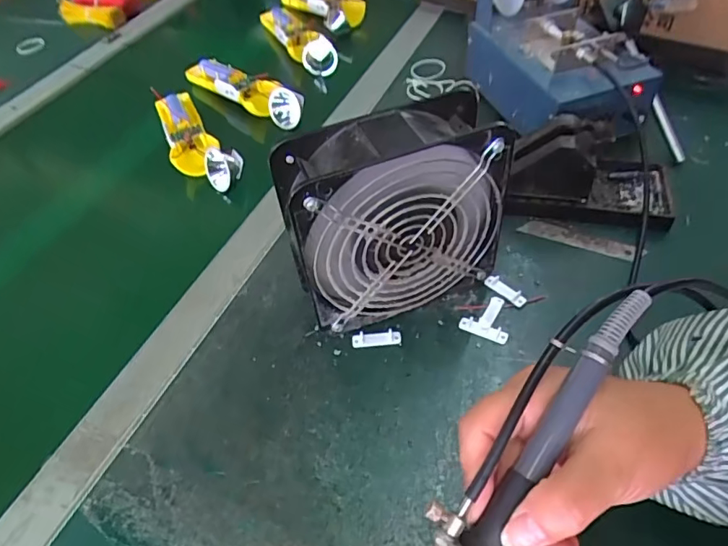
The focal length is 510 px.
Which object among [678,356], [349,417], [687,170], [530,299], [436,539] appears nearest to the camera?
[436,539]

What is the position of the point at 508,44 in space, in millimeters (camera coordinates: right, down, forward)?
(153, -242, 539)

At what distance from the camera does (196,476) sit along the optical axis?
334 millimetres

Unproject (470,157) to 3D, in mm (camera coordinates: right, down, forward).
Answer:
(66, -72, 317)

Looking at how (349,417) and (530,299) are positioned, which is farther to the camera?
(530,299)

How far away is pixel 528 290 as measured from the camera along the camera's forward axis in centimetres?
41.3

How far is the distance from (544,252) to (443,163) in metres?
0.18

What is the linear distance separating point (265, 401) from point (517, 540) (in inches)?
8.24

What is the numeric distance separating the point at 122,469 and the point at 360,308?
194 mm

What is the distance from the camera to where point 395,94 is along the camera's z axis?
64.2cm

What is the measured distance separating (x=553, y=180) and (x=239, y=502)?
35.7cm

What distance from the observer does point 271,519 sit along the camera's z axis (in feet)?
1.03

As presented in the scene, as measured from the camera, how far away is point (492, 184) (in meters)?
0.34

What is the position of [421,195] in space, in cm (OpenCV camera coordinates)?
(3.6, -4.9, 32.0)

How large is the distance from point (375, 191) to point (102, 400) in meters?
0.26

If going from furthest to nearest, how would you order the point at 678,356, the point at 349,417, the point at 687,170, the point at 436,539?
the point at 687,170 > the point at 349,417 > the point at 678,356 > the point at 436,539

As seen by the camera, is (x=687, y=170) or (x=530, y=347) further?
(x=687, y=170)

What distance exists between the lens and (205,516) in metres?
0.32

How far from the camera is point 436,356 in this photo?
0.38 m

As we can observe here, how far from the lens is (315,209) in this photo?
0.973ft

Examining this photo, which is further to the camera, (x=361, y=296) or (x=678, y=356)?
(x=361, y=296)

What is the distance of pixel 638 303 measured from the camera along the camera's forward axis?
0.732 feet

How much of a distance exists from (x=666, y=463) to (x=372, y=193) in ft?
0.65
